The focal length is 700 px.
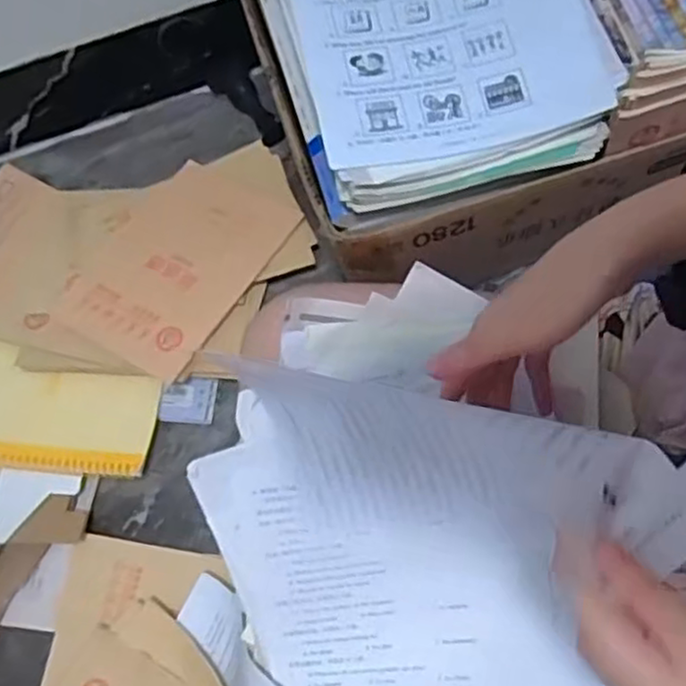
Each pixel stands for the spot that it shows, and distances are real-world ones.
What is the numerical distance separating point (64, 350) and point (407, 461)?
1.233ft

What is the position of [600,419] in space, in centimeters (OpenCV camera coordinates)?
(17.9, 5.3, 45.8)

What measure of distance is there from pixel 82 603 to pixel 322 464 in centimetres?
29.3

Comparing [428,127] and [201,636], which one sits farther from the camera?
[201,636]

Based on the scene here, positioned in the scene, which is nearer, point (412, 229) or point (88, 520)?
point (412, 229)

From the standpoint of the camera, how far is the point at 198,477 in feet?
1.666

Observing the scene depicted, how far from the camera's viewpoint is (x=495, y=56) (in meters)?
0.523

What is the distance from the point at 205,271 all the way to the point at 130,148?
0.614 feet

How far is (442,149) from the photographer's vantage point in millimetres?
504

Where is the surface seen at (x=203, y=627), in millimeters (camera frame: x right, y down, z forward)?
(-115, 245, 598)

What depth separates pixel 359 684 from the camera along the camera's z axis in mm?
487

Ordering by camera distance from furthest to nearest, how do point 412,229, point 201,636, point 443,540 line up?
point 201,636
point 412,229
point 443,540

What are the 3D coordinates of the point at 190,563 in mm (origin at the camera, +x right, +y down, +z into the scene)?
(-129, 197, 623)

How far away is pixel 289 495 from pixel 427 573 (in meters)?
0.112

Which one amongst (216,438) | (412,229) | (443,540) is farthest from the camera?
(216,438)

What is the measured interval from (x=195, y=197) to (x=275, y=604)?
40.8cm

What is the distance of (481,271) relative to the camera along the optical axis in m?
0.653

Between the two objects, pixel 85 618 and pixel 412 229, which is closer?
pixel 412 229

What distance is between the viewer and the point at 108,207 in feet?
2.399

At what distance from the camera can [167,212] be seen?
0.719 meters

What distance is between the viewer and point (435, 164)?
1.653 feet

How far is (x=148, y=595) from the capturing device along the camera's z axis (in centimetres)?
61.8

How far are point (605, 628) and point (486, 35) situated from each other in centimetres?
43.1
